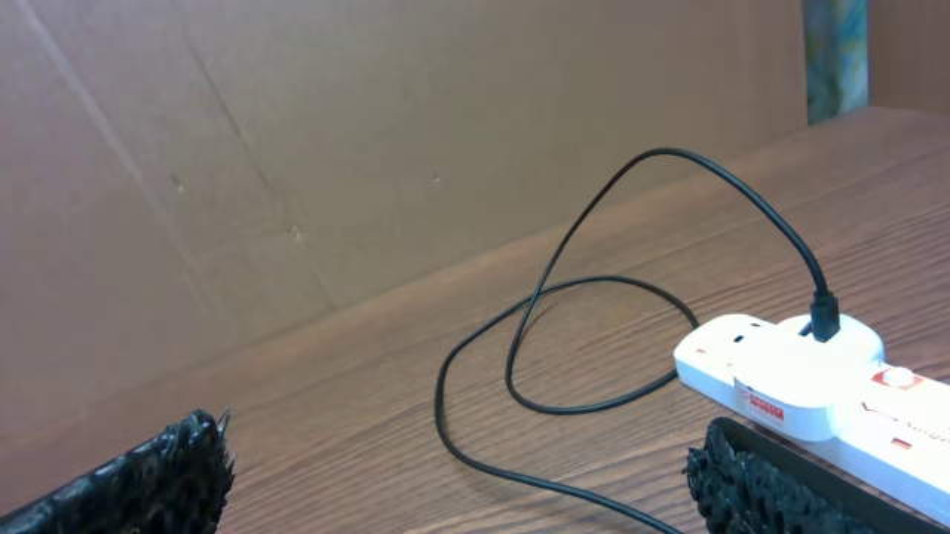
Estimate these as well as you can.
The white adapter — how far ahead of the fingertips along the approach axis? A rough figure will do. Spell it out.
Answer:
eleven centimetres
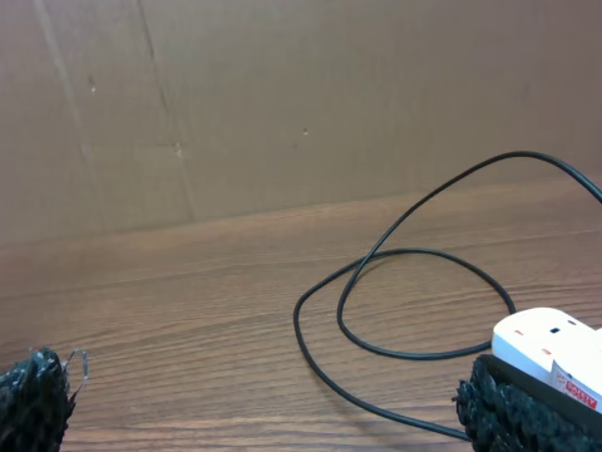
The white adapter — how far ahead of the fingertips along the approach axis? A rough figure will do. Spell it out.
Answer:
twelve centimetres
